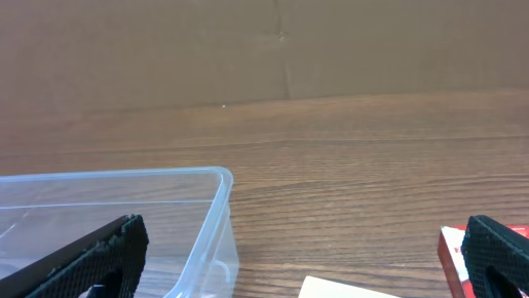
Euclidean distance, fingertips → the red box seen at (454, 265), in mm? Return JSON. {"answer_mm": 217}
